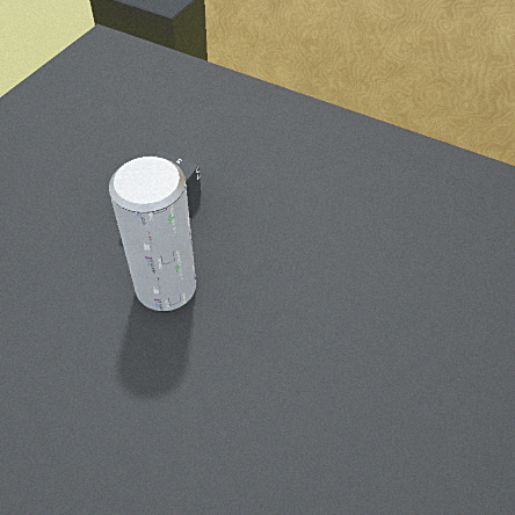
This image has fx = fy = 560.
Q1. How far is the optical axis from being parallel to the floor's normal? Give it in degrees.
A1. 37

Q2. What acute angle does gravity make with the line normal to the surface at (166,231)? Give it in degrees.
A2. 90

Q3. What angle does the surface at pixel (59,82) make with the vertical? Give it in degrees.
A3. 90

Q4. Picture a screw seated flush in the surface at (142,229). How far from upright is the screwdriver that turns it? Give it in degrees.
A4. 90

